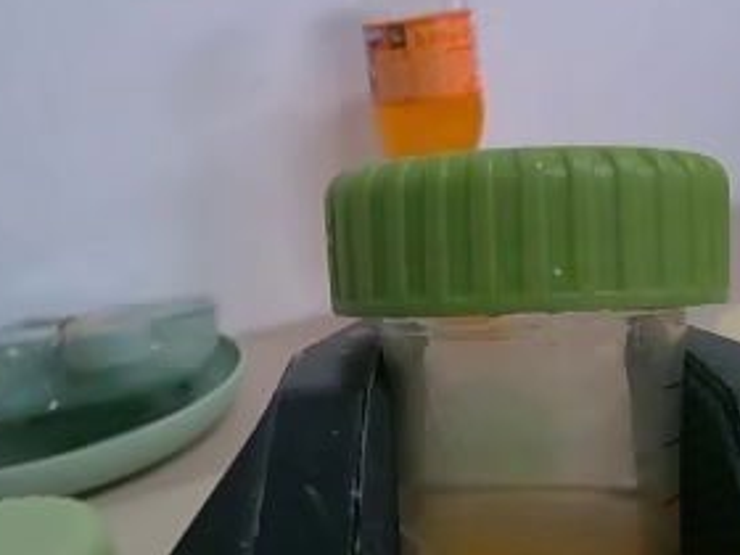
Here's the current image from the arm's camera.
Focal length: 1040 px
Which way should the green cap located at (527,228) be pushed to move it toward the nearest side edge of the photo, left or right? Answer in JSON.
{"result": "right"}
Which direction, right or left, would a camera pan that heads away from the green cap located at (527,228)? Answer in JSON.
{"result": "left"}
